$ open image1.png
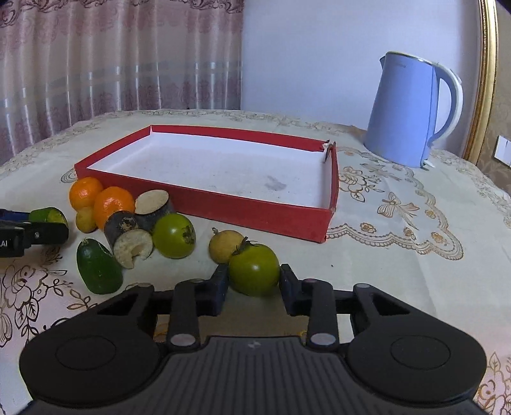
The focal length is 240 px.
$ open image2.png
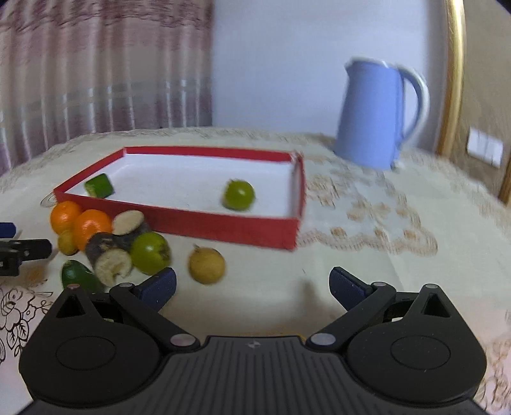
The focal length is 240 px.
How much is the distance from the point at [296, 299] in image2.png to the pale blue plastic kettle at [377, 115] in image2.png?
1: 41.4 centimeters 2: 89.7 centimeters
1
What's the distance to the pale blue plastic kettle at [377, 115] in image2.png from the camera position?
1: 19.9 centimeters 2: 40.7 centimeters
2
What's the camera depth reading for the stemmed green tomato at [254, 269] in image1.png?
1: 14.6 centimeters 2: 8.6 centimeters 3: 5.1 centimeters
1
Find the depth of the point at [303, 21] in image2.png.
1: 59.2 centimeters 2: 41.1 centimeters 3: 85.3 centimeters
3
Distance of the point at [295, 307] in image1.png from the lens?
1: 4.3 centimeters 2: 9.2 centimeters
2
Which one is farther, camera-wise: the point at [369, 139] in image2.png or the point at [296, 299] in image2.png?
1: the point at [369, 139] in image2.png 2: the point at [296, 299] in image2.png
1
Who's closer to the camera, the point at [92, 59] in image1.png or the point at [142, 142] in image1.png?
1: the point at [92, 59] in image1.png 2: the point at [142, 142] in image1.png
2
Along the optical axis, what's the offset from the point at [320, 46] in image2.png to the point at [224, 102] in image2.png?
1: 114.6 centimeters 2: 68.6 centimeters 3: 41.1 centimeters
3
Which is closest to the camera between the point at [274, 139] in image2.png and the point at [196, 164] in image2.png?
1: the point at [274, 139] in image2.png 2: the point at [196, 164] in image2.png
2
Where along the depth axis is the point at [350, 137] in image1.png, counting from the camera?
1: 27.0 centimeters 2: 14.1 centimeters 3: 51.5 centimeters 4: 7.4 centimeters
3
